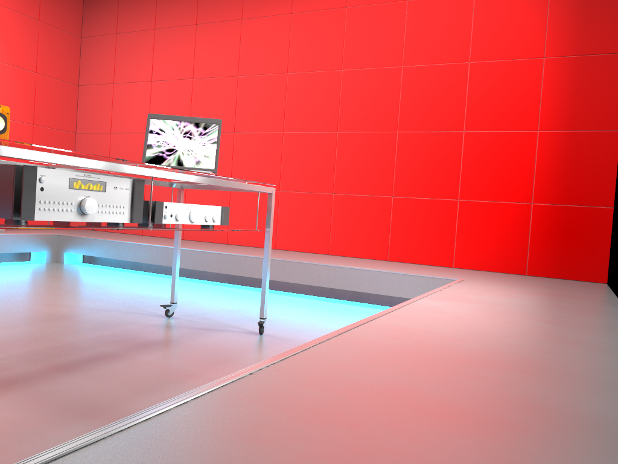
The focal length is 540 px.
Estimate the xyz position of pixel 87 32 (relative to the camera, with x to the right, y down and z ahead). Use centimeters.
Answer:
(-230, -207, 557)

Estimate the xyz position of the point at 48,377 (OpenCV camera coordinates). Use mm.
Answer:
(-810, 454, 1666)

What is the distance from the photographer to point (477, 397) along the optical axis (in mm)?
977

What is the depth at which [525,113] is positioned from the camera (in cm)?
372

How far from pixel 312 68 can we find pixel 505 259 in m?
2.16

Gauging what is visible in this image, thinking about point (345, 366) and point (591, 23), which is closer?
point (345, 366)

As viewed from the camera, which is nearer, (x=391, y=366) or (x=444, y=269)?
(x=391, y=366)

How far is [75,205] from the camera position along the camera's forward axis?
153 centimetres

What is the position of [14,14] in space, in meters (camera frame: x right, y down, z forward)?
(-2.72, -2.01, 4.93)

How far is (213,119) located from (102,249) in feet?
7.78

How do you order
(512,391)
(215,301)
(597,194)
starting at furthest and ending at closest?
(597,194), (215,301), (512,391)

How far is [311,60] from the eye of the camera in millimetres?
4445

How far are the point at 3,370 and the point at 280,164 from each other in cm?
312

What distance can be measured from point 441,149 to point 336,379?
3.21 metres

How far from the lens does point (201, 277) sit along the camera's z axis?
4190mm

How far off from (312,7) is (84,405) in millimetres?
3833

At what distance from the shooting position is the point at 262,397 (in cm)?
90

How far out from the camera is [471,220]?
3.88 metres

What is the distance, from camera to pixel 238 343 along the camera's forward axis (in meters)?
2.26

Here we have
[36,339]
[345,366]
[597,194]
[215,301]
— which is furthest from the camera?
[597,194]

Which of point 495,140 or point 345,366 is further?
point 495,140

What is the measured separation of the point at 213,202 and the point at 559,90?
2.94m

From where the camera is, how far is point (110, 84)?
5432 mm
